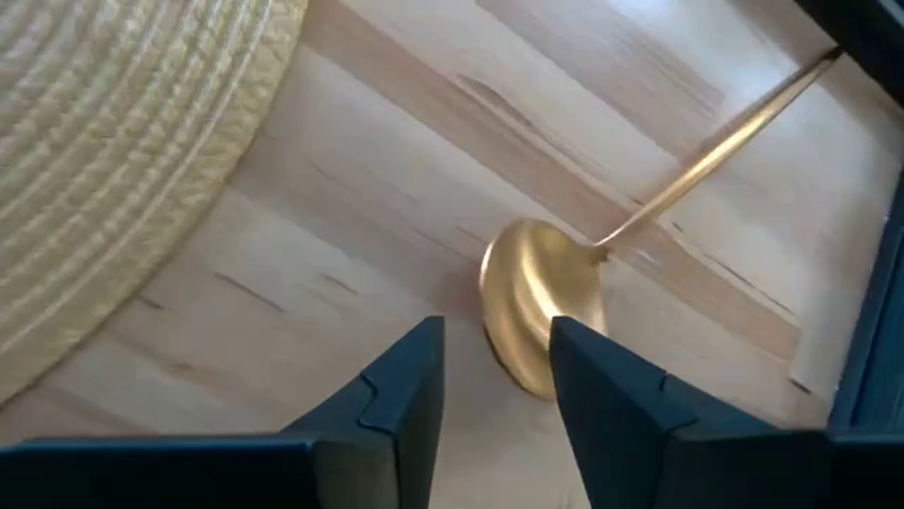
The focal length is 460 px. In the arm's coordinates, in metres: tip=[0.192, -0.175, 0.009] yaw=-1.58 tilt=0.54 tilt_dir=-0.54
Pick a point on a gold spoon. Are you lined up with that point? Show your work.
Gold spoon: at (538, 269)
Where the gripper would land: (463, 327)
Offset right in the picture ~ 0.022 m
Offset up in the picture ~ 0.017 m
Picture right, in the arm's axes = (cos(yaw), sin(yaw)) = (cos(-1.58), sin(-1.58)) = (-0.009, -1.000)
Picture up, in the arm's axes = (-sin(yaw), cos(yaw)) = (1.000, -0.009)
Move = offset right * picture right + offset up * picture up = 0.022 * (-0.009, -1.000) + 0.017 * (1.000, -0.009) = (0.017, -0.022) m
Goal = tip + move = (0.192, -0.175) + (0.017, -0.022) = (0.209, -0.197) m
Length of the move = sqrt(0.017**2 + (-0.022)**2) = 0.028 m
Lined up (within 0.02 m)? 0.028 >= 0.02, so no
